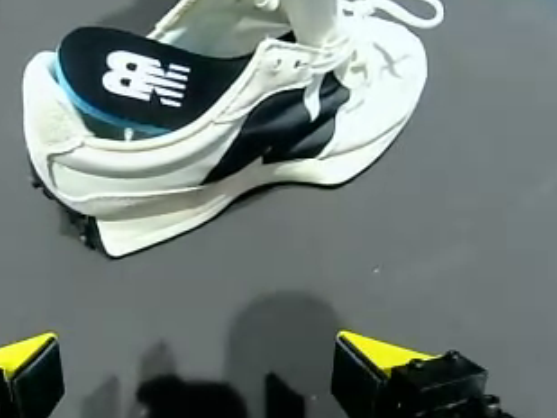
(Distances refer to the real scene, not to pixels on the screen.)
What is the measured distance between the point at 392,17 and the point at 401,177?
8.15 inches

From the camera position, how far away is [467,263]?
25.2 centimetres

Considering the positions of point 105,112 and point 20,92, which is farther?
point 20,92

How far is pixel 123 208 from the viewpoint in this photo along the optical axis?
0.623ft

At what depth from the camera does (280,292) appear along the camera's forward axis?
0.751ft

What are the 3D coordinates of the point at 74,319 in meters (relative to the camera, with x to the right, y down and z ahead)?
(-0.122, 0.070, 0.203)

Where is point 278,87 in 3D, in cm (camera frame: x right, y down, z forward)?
(0.1, -5.8, 17.7)

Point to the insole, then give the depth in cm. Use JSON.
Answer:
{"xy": [137, 76], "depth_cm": 16.4}

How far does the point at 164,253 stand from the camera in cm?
23.0

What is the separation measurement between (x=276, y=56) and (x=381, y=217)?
0.462 ft

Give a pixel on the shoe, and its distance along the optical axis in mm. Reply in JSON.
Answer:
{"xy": [226, 105], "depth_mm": 165}

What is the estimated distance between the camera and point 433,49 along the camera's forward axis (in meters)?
0.352

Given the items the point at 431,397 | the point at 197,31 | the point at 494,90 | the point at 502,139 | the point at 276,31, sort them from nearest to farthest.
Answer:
the point at 431,397 → the point at 197,31 → the point at 276,31 → the point at 502,139 → the point at 494,90

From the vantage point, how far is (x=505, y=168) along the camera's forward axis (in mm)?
296

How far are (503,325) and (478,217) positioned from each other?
0.084 metres

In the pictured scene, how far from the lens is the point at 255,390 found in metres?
0.202

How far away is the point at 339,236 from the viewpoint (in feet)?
0.819

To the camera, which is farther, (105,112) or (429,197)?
(429,197)

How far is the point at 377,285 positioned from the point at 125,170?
16.7 cm
